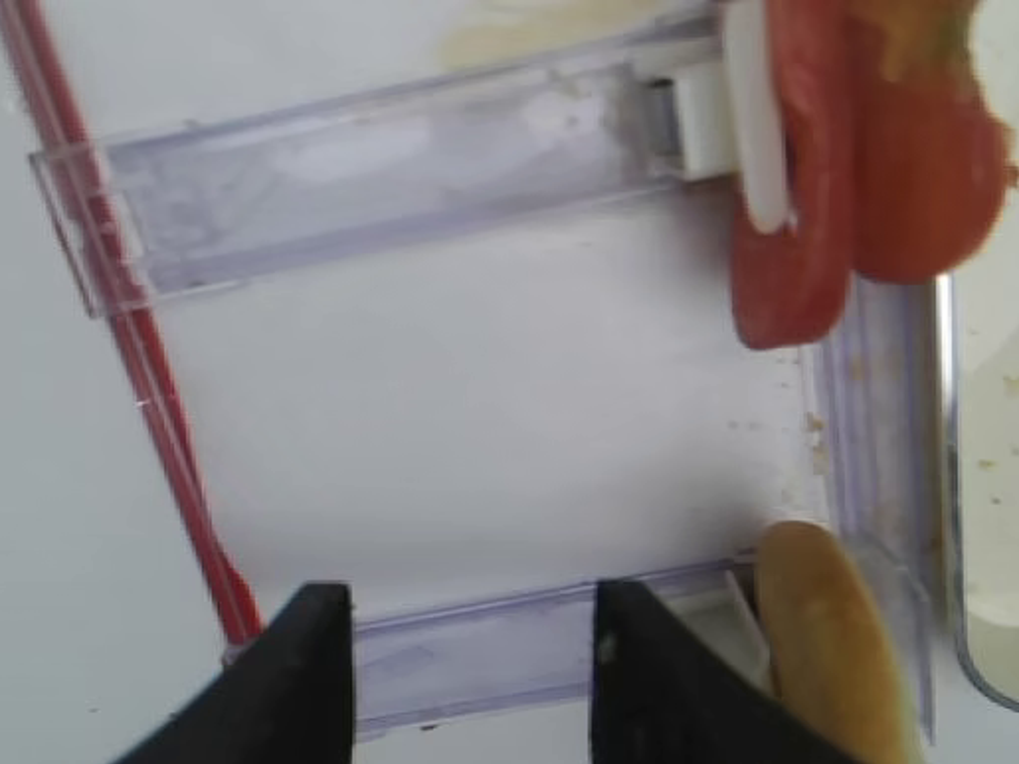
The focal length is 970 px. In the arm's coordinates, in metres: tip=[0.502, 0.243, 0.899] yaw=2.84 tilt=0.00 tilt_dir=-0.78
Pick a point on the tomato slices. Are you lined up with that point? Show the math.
Tomato slices: at (861, 161)
Spot straight below the gripper: (469, 354)
Offset right in the picture ≈ 0.071 m
Offset up in the picture ≈ 0.051 m
Picture right, in the arm's axes = (cos(yaw), sin(yaw)) = (cos(2.84), sin(2.84)) = (-0.955, 0.297)
Picture up, in the arm's axes = (-sin(yaw), cos(yaw)) = (-0.297, -0.955)
Move = offset right × picture right + offset up × picture up = 0.071 × (-0.955, 0.297) + 0.051 × (-0.297, -0.955) = (-0.083, -0.028) m
Target = tip + move = (0.502, 0.243) + (-0.083, -0.028) = (0.419, 0.215) m
Length of the move = √((-0.083)² + (-0.028)²) = 0.088 m
Lined up (within 0.02 m)? 0.088 ≥ 0.02, so no
